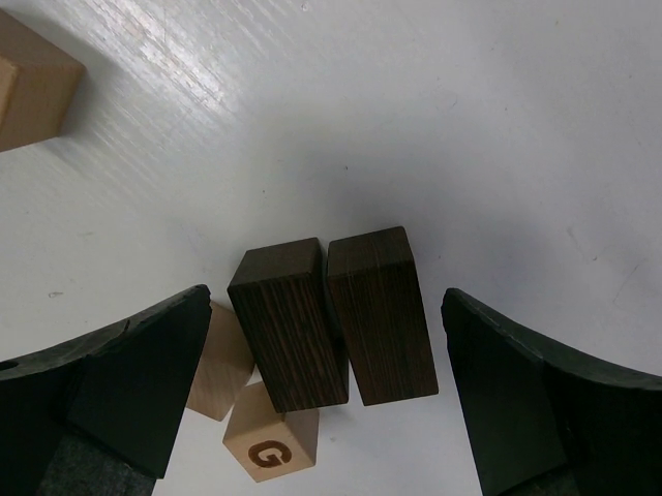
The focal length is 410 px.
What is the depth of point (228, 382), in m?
0.152
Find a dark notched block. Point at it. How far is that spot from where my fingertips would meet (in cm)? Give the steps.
Where the fingertips would meet: pixel (324, 296), depth: about 14.9 cm
Dark notched block: pixel (373, 279), depth: about 13.1 cm
Ahead = object depth - fingertip depth = 13.1 - 14.9 = -1.8 cm
Right of the fingertips: about 1.6 cm
Down from the fingertips: about -0.8 cm
Straight-line distance = sqrt(ahead^2 + right^2 + down^2) = sqrt((-1.8)^2 + 1.6^2 + (-0.8)^2) = 2.5 cm
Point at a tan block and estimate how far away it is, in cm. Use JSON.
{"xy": [226, 364], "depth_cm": 15.0}
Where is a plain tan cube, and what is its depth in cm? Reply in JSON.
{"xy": [39, 76], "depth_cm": 11.6}
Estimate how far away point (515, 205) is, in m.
0.150
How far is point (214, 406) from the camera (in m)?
0.157
